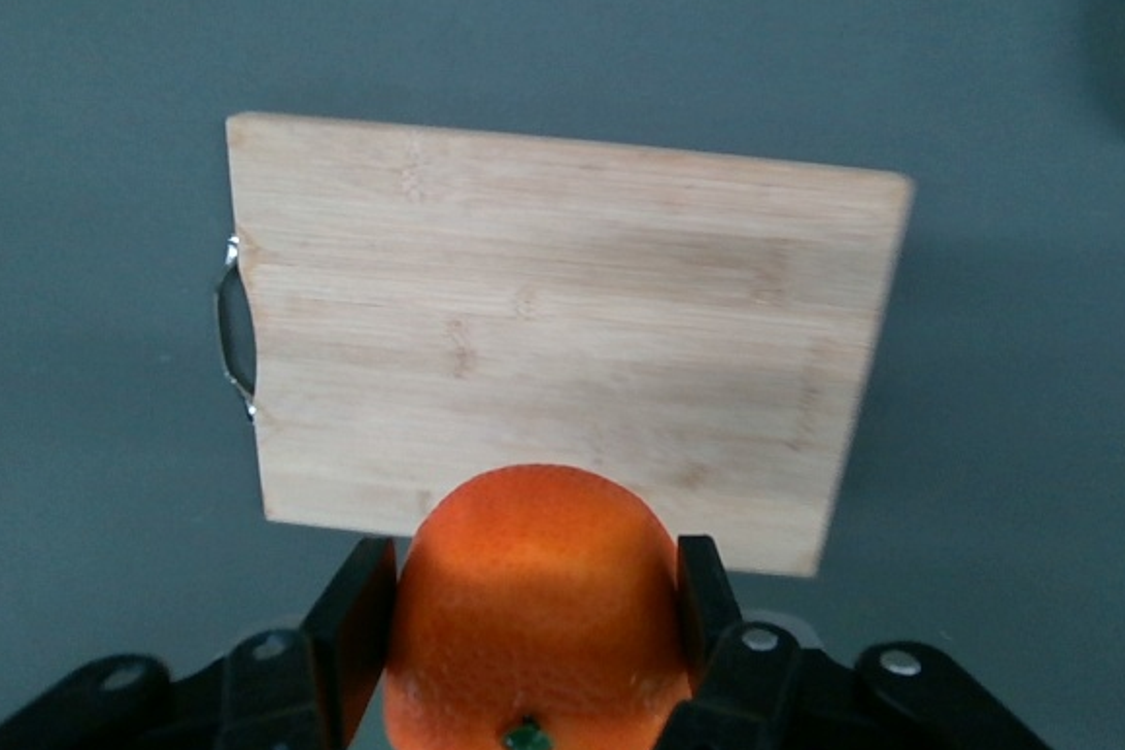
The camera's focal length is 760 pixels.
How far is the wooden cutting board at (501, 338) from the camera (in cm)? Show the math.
Real span ≈ 32.8 cm
Edges: (253, 313), (866, 376)
Span in the image = √((866 - 253)² + (376 - 313)²) = 616 px
Distance from the camera = focal length · real span / span in the image = 760 · 32.8 / 616 = 40.5 cm
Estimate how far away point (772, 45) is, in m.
0.351
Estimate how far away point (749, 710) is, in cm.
9.4
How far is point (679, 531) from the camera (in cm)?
44.7
